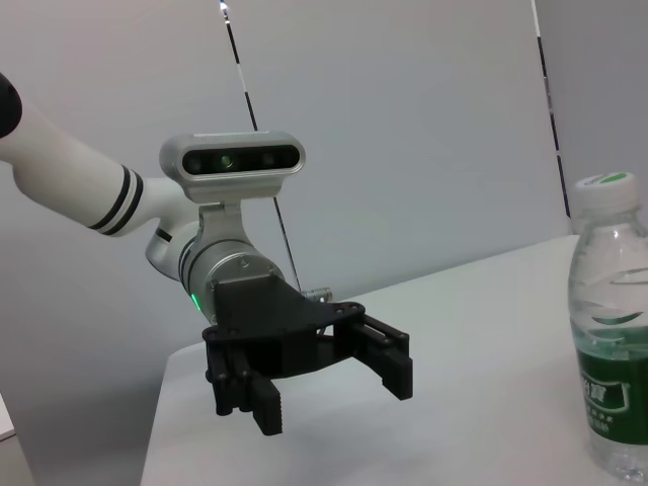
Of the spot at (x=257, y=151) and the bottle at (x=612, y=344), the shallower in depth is the bottle at (x=612, y=344).
